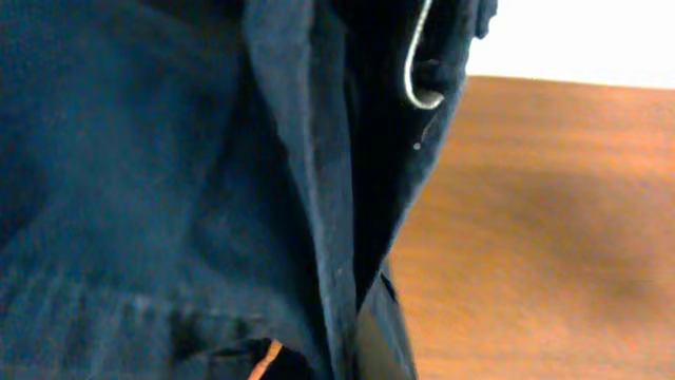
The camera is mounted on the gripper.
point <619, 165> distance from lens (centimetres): 45.3
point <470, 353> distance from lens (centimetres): 38.0
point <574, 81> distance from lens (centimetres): 50.1
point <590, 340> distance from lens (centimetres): 37.9
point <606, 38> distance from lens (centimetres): 43.3
